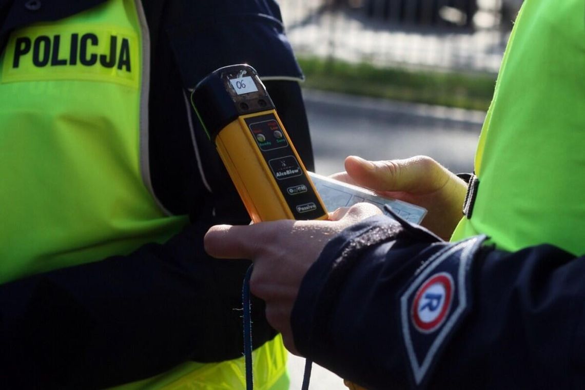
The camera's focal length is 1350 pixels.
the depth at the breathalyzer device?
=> Looking through the camera, the breathalyzer device is about 114.2 cm away.
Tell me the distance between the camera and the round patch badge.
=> The z-distance from the camera to the round patch badge is 99.6 cm.
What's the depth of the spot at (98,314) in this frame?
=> The picture puts the spot at (98,314) at a depth of 133.9 cm.
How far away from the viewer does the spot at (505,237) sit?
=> The estimated depth of the spot at (505,237) from the camera is 102.9 cm.
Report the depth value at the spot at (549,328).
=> The camera is separated from the spot at (549,328) by 94.4 cm.
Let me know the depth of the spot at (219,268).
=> The camera is separated from the spot at (219,268) by 137.2 cm.
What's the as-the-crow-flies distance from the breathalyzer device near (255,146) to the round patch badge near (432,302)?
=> The Euclidean distance from the breathalyzer device near (255,146) to the round patch badge near (432,302) measures 23.2 cm.
